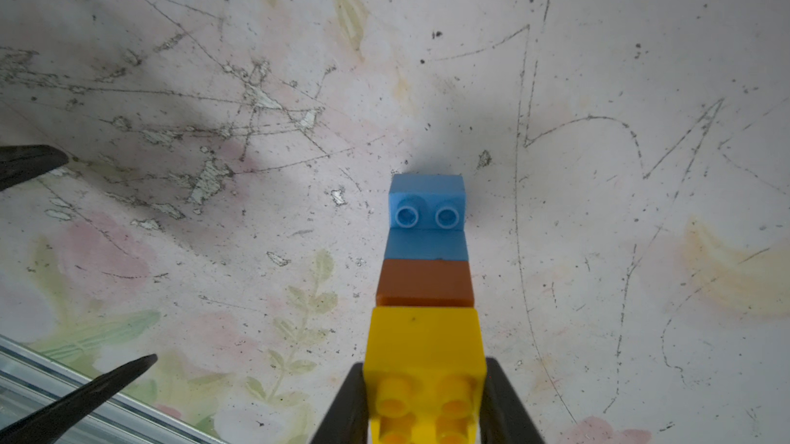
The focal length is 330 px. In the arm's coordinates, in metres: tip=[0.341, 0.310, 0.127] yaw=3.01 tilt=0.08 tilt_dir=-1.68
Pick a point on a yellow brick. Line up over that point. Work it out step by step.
Yellow brick: at (425, 355)
Going straight down, the gripper lands at: (421, 381)
Error right in the picture ≈ 0.001 m
Error up in the picture ≈ 0.013 m
Picture right, in the arm's axes = (cos(yaw), sin(yaw)) = (cos(3.01), sin(3.01)) = (-0.991, 0.131)
Picture up, in the arm's axes = (-sin(yaw), cos(yaw)) = (-0.131, -0.991)
Move = error right × picture right + error up × picture up = 0.001 × (-0.991, 0.131) + 0.013 × (-0.131, -0.991) = (-0.003, -0.013) m
New position = tip + move = (0.341, 0.310) + (-0.003, -0.013) = (0.338, 0.297) m
Distance to move = √((-0.003)² + (-0.013)²) = 0.013 m
Lined up already (within 0.02 m)? 0.013 < 0.02, so yes
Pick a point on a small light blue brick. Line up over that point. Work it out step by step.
Small light blue brick: at (425, 197)
Going straight down, the gripper lands at: (421, 381)
Error right in the picture ≈ 0.002 m
Error up in the picture ≈ 0.033 m
Picture right, in the arm's axes = (cos(yaw), sin(yaw)) = (cos(3.01), sin(3.01)) = (-0.991, 0.131)
Picture up, in the arm's axes = (-sin(yaw), cos(yaw)) = (-0.131, -0.991)
Move = error right × picture right + error up × picture up = 0.002 × (-0.991, 0.131) + 0.033 × (-0.131, -0.991) = (-0.006, -0.032) m
New position = tip + move = (0.341, 0.310) + (-0.006, -0.032) = (0.335, 0.278) m
Distance to move = √((-0.006)² + (-0.032)²) = 0.033 m
Lined up already (within 0.02 m)? 0.033 ≥ 0.02, so no
